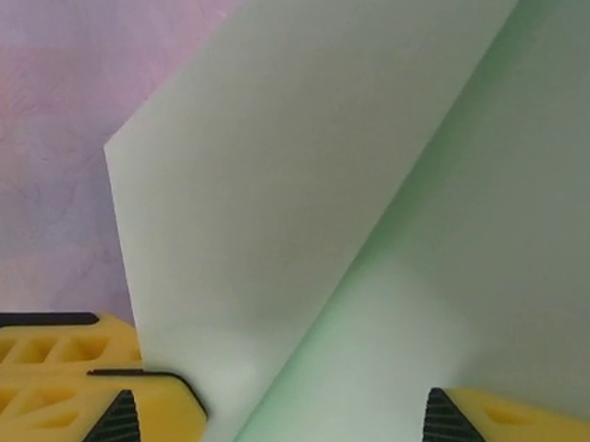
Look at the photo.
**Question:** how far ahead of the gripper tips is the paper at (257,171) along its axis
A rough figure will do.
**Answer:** ~4 centimetres

